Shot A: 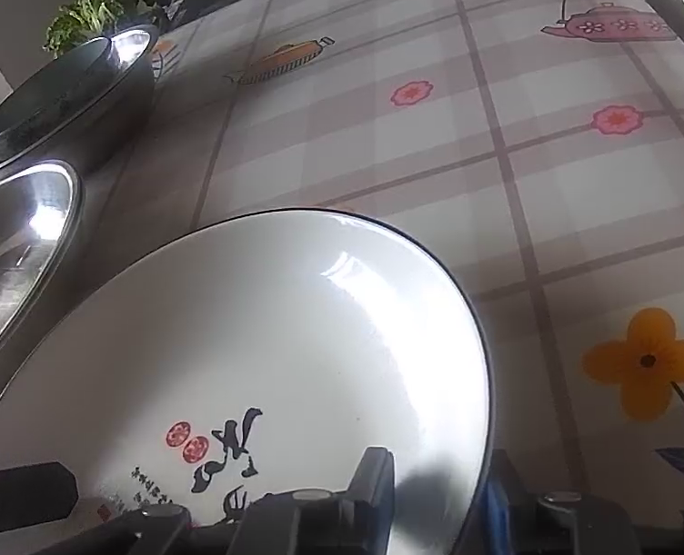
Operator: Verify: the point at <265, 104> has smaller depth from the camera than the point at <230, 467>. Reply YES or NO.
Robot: NO
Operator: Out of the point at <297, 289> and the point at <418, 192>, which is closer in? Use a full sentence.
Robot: Between the point at <418, 192> and the point at <297, 289>, the nearer to the camera turns out to be the point at <297, 289>.
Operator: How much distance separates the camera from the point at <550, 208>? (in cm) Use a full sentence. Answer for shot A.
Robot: Relative to the camera, the point at <550, 208> sits at a depth of 23.0 cm.
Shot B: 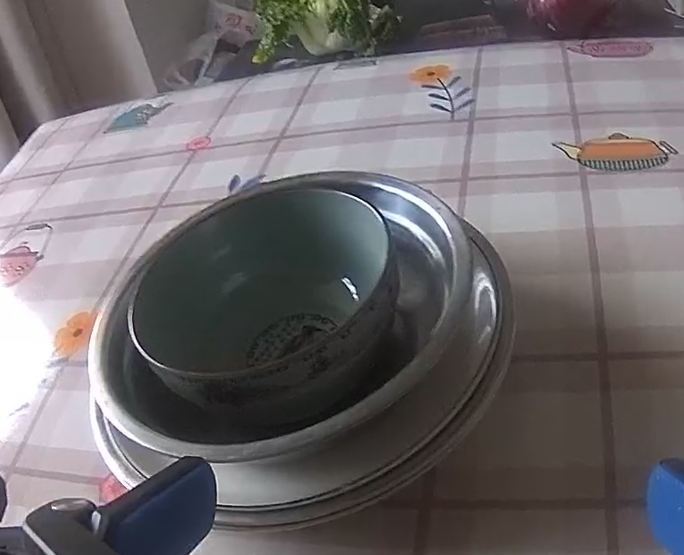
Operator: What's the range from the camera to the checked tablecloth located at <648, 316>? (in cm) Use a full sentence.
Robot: Relative to the camera, the checked tablecloth located at <648, 316> sits at a depth of 29.8 cm.
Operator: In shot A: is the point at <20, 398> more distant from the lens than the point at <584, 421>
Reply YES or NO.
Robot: YES
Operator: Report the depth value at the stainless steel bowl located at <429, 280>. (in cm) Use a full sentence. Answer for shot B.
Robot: The distance from the camera to the stainless steel bowl located at <429, 280> is 27.5 cm.
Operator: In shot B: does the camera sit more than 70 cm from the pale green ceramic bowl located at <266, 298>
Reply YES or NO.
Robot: NO
